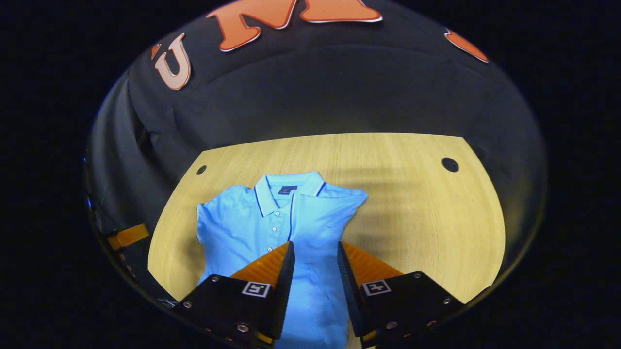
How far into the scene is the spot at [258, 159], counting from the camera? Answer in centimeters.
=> 44.0
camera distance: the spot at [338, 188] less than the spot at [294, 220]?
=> no
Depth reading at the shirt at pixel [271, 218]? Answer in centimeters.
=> 29.9
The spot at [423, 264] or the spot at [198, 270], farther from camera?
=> spot at [198, 270]
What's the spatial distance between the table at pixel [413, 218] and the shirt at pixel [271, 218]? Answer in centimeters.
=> 26.8
